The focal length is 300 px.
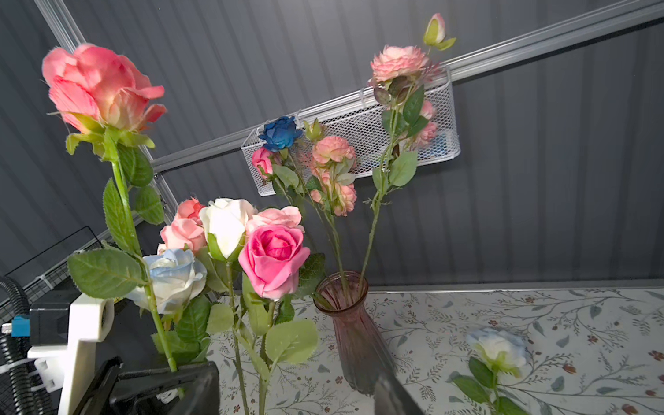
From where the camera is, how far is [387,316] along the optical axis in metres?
0.717

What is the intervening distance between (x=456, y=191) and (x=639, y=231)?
1.016 ft

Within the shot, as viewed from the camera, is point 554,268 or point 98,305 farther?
point 554,268

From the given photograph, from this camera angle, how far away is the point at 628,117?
0.531 meters

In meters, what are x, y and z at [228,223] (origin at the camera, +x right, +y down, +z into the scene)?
(-0.098, 0.014, 0.268)

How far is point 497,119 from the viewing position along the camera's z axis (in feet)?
1.890

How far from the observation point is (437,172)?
0.650 meters

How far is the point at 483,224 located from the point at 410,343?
11.28 inches

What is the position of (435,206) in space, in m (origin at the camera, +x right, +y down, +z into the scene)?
(0.223, -0.001, 0.687)

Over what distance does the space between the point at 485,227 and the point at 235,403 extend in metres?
0.659

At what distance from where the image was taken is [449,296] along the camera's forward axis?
2.353 feet

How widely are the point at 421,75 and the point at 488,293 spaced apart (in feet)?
1.636

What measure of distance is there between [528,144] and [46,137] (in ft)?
3.345

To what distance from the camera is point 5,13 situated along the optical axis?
1.934 feet

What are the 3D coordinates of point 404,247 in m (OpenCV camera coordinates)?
(0.175, 0.094, 0.761)

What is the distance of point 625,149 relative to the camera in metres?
0.554

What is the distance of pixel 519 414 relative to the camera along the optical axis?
482 millimetres

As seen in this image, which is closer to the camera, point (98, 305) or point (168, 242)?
point (98, 305)

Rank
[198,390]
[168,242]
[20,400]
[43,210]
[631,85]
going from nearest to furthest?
[198,390] < [20,400] < [168,242] < [631,85] < [43,210]

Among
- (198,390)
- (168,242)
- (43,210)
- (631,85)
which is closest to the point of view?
(198,390)

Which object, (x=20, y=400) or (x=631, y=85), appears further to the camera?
(x=631, y=85)

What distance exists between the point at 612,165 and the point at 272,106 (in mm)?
635

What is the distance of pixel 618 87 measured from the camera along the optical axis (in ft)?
1.694
